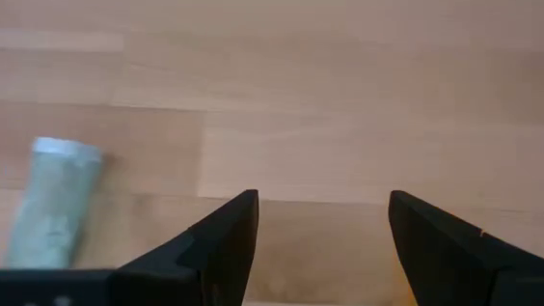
Robot self-check: advance 3 in in gripper direction; still short of the pale green bottle? no
Identify whether the end effector should move up or down in the wrist image to point at the pale green bottle. down
lateral delta fingertips to the pale green bottle left: 5.0 in
